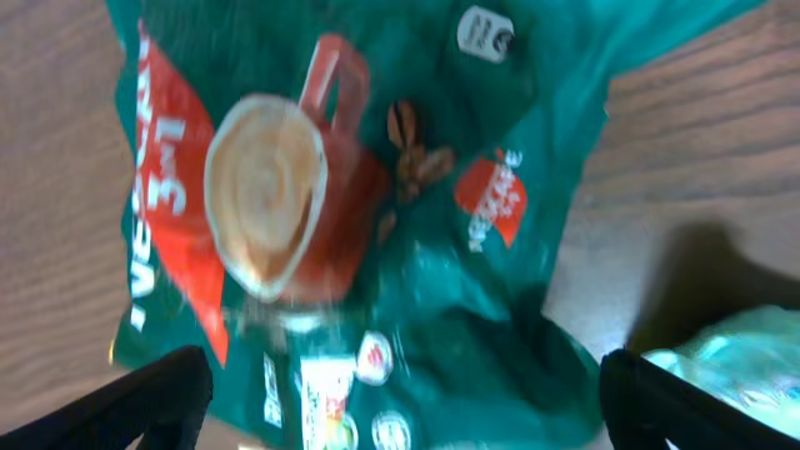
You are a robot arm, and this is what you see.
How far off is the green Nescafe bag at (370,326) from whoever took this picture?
about 12.6 centimetres
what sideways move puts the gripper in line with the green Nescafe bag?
left: 0.9 centimetres
